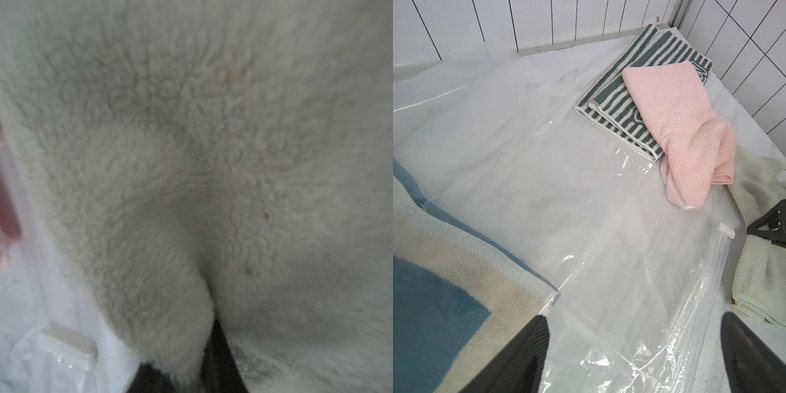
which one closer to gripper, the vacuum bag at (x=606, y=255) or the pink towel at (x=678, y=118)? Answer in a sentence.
Pretty sure it's the vacuum bag.
